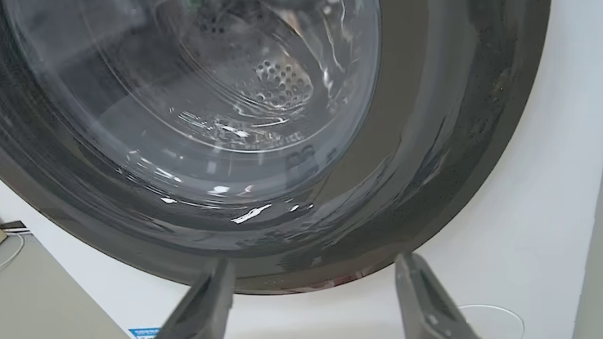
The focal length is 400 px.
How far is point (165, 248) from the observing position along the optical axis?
0.406m

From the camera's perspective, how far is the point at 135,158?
403 mm

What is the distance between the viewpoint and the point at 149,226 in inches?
15.91

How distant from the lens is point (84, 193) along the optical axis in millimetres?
396

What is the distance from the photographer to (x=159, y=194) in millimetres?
401

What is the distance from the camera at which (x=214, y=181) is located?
391 millimetres

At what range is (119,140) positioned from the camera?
1.320 feet

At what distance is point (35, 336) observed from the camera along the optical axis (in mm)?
788
